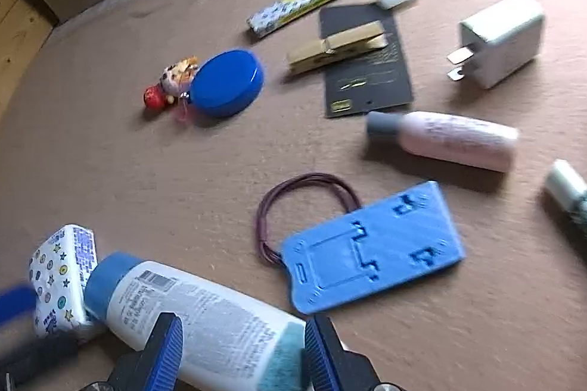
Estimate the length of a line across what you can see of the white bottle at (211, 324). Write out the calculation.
True span ≈ 3.9 cm
Opposite edges: (187, 382), (227, 288)
Span in the image = √((227 − 187)² + (382 − 288)²) = 102 px
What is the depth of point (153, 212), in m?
0.229
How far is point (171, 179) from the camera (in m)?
0.231
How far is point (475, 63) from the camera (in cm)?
14.2
